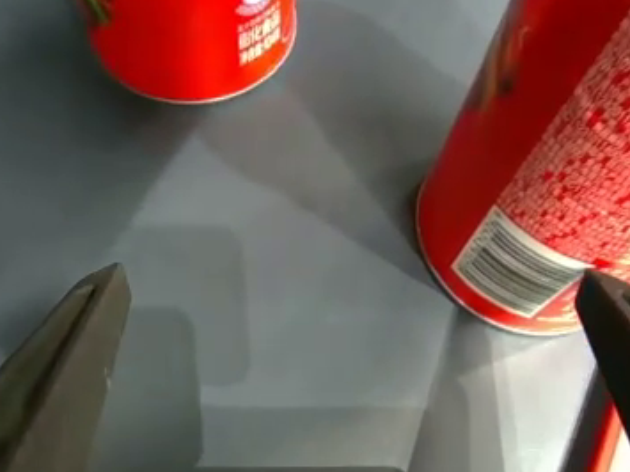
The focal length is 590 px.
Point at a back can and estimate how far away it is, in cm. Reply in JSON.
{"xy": [190, 36], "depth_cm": 15.9}
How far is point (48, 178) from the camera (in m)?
0.173
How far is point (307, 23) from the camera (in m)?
0.197
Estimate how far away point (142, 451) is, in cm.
14.8
